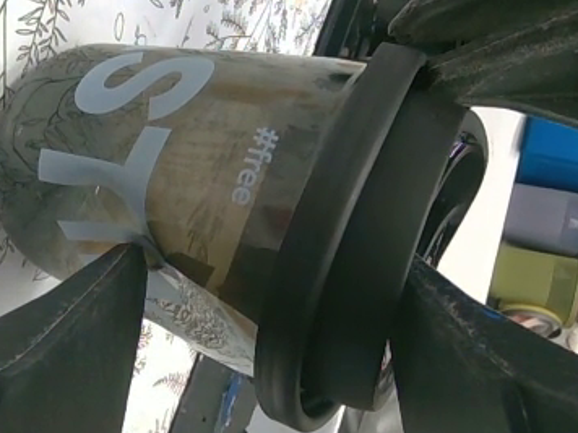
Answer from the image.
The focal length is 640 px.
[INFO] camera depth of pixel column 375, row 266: 11cm.
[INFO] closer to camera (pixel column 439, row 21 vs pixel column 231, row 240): Pixel column 231, row 240.
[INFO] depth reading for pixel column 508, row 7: 15cm.
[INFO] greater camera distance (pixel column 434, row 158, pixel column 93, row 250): Pixel column 93, row 250.
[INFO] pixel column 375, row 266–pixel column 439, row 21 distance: 7cm.
